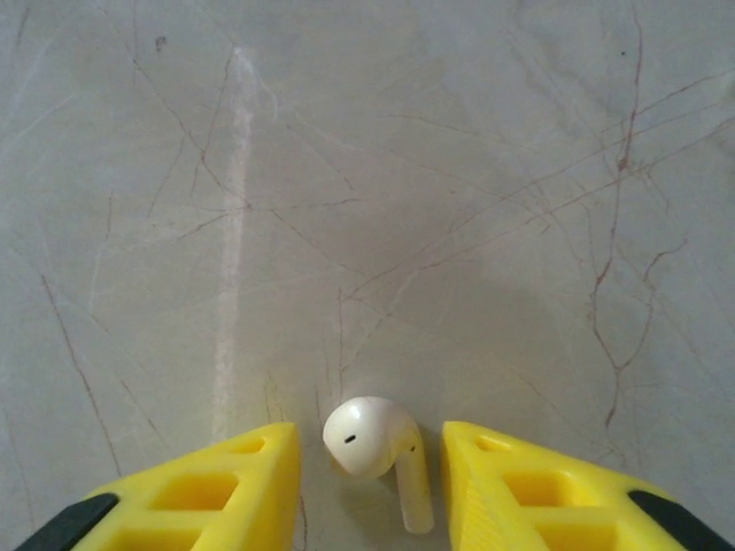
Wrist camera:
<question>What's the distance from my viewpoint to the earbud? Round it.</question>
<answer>3 inches</answer>
